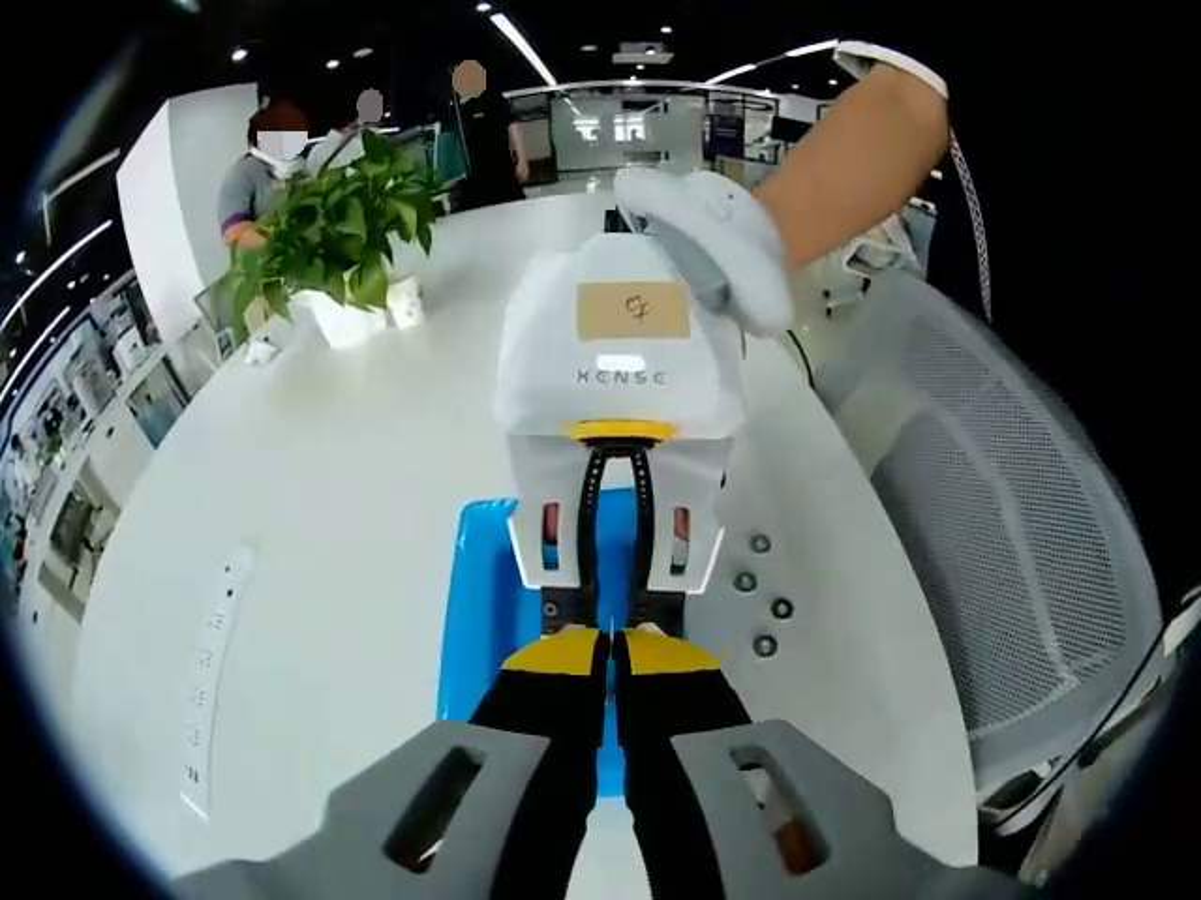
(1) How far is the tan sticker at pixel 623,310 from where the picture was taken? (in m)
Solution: 0.084 meters.
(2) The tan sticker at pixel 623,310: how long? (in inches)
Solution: 1.0 inches.
